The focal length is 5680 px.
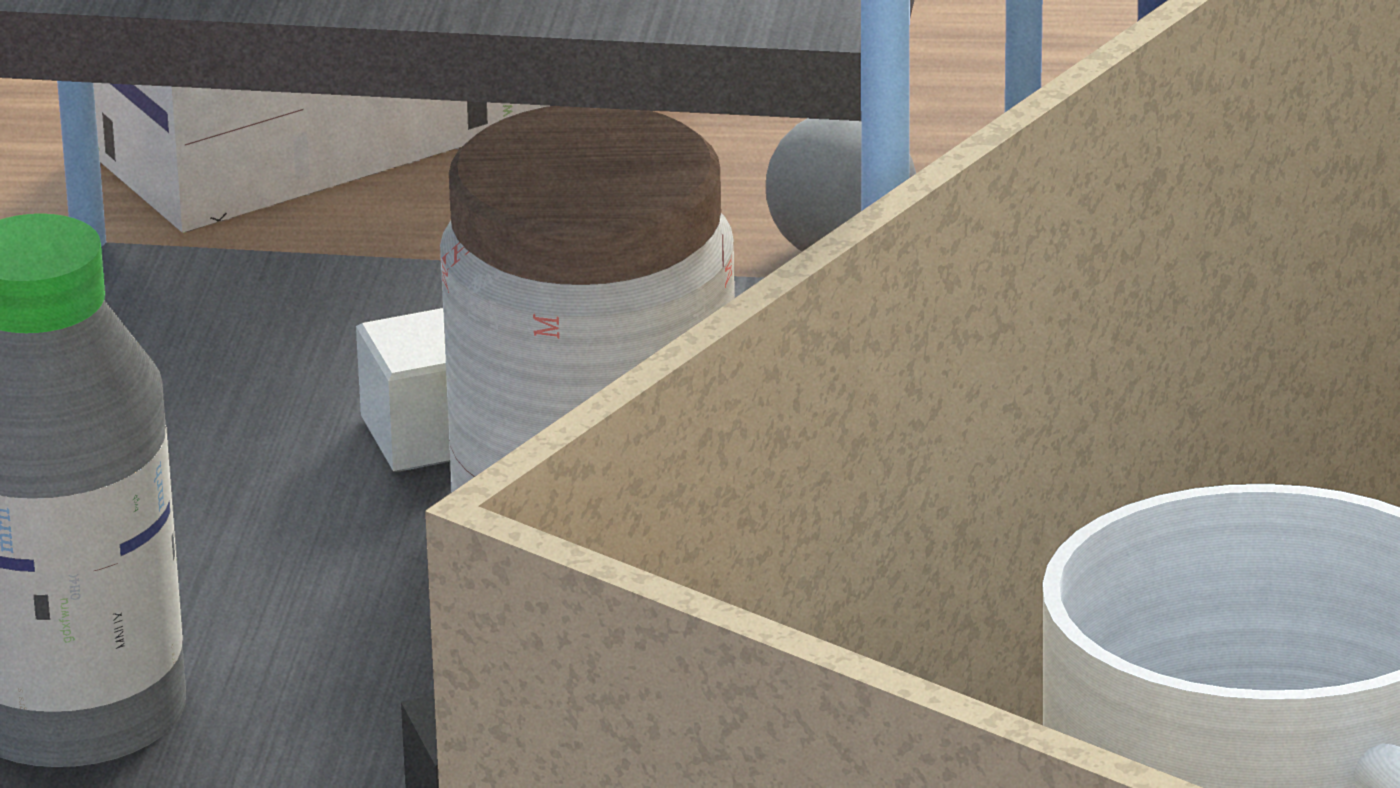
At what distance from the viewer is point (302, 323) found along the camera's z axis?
1442 mm

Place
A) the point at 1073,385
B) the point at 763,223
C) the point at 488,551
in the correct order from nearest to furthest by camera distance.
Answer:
the point at 488,551 → the point at 1073,385 → the point at 763,223

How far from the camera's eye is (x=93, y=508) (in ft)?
4.071

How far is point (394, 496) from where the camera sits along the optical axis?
4.492ft

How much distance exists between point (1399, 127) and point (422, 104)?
15.27 inches

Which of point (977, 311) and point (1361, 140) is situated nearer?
point (977, 311)

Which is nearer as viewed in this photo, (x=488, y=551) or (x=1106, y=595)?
(x=488, y=551)

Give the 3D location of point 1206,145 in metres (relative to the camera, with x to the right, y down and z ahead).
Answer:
(0.103, -0.050, 1.154)

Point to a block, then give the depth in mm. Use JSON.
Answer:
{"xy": [405, 388], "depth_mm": 1366}

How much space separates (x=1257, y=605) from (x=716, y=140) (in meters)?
0.501

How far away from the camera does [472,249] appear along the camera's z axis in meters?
1.224

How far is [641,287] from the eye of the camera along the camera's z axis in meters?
1.218

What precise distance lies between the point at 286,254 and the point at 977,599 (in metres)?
0.385

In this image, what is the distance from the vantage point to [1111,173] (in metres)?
1.125

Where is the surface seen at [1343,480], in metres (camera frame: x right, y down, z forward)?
(0.142, 0.019, 1.253)

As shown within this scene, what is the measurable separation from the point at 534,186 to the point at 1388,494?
0.208m

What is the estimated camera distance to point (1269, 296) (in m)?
1.197

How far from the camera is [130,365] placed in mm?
1243
